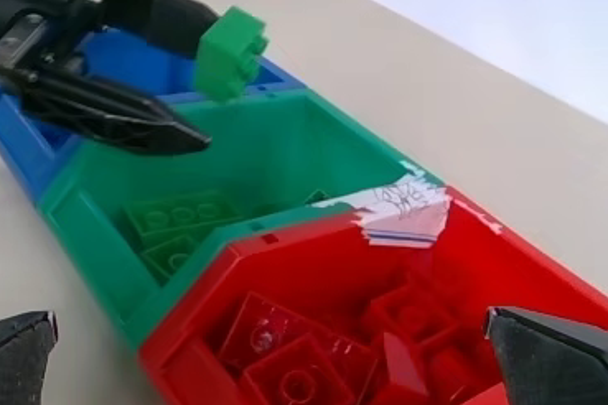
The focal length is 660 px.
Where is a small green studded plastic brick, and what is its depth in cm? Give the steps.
Location: (231, 48)
Edges: (208, 95), (251, 15)
Size in the image = sqrt((251 - 208)^2 + (95 - 15)^2) = 91 px
Real size ≈ 4.0 cm
Depth = focal length * real size / size in the image = 660 * 4.0 / 91 = 29.0 cm
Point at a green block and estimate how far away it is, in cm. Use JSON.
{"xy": [287, 144], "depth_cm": 40.1}
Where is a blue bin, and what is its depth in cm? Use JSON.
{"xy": [33, 148], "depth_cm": 36.7}
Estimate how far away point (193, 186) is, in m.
0.382
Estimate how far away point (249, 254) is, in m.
0.264
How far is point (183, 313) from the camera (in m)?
0.270
